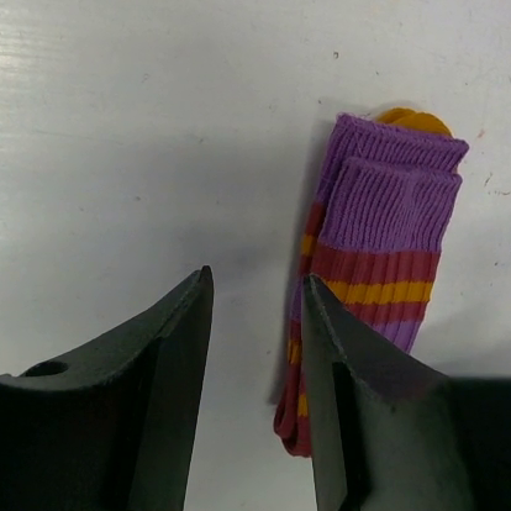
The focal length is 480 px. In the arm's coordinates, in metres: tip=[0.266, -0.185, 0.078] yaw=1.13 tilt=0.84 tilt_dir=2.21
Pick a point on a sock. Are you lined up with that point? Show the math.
Sock: pixel (370, 141)
Spot straight below the gripper: (189, 242)
Gap right in the image ≈ 0.072 m
Gap up in the image ≈ 0.044 m
Image right, in the arm's axes = (cos(yaw), sin(yaw)) = (cos(1.13), sin(1.13)) = (0.427, 0.904)
Image up, in the arm's axes = (-sin(yaw), cos(yaw)) = (-0.904, 0.427)
Move = gap right × image right + gap up × image up = 0.072 × (0.427, 0.904) + 0.044 × (-0.904, 0.427) = (-0.009, 0.084) m
Target = tip + move = (0.266, -0.185) + (-0.009, 0.084) = (0.257, -0.101) m
Length of the move = √((-0.009)² + 0.084²) = 0.084 m
Lined up (within 0.02 m)? 0.084 ≥ 0.02, so no
